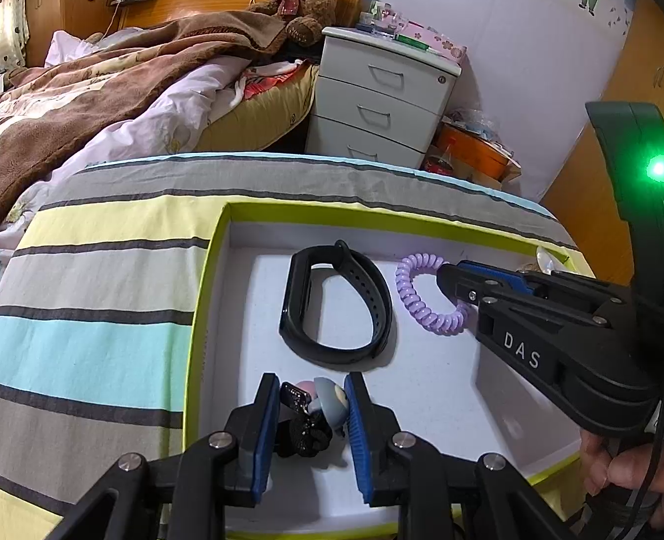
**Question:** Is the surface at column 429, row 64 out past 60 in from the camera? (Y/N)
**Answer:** N

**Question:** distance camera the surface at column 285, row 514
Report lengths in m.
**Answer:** 0.091

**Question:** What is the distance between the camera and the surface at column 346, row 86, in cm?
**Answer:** 80.2

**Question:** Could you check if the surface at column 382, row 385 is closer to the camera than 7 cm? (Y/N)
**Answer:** N

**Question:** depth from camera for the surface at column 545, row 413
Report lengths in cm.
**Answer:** 14.5

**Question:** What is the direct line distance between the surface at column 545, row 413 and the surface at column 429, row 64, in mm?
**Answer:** 859

